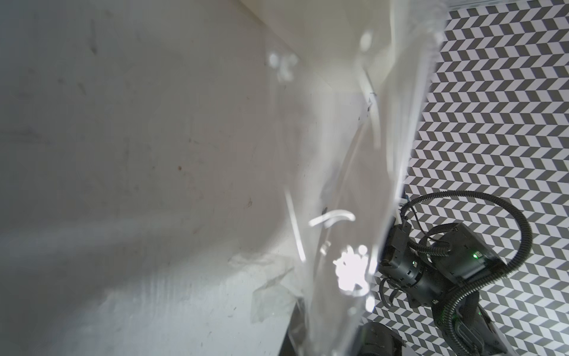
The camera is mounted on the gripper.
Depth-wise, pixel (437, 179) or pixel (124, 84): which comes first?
pixel (124, 84)
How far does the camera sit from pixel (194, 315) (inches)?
4.5
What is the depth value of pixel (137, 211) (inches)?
3.2
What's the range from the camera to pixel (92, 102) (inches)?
2.5
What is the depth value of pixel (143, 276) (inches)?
3.4
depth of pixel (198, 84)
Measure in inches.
3.8
